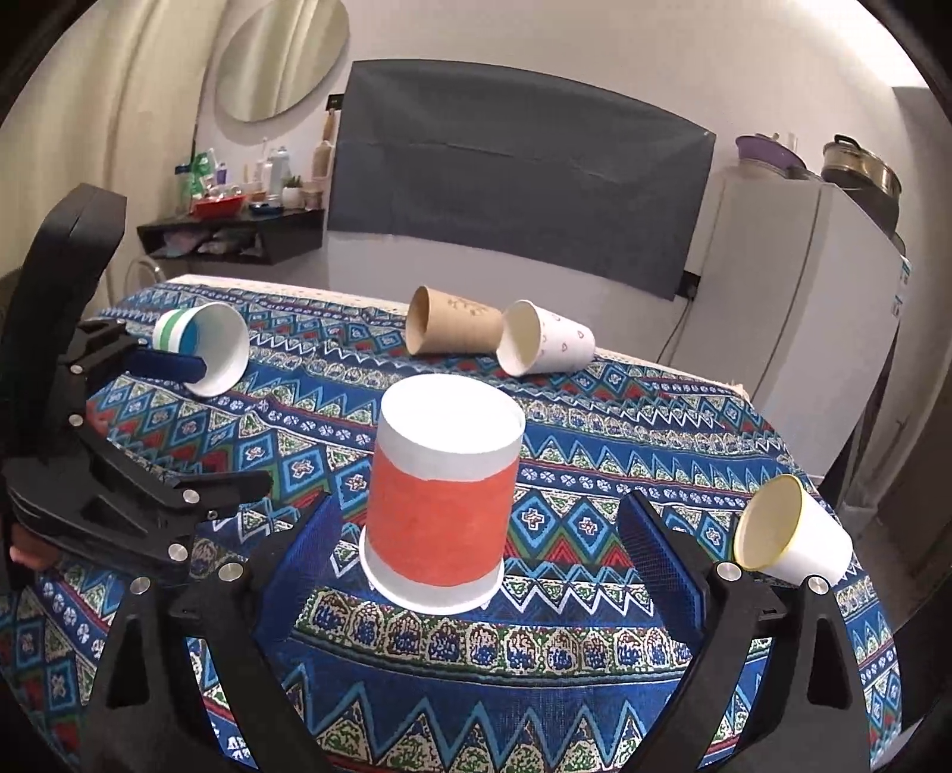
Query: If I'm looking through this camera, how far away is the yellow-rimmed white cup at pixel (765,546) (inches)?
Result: about 7.1 inches
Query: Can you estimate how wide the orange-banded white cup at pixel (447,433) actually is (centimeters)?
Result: about 5.4 centimeters
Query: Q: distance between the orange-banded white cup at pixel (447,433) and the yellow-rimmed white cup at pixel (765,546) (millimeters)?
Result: about 242 millimeters
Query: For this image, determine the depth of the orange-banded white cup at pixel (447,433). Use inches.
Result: about 4.7 inches
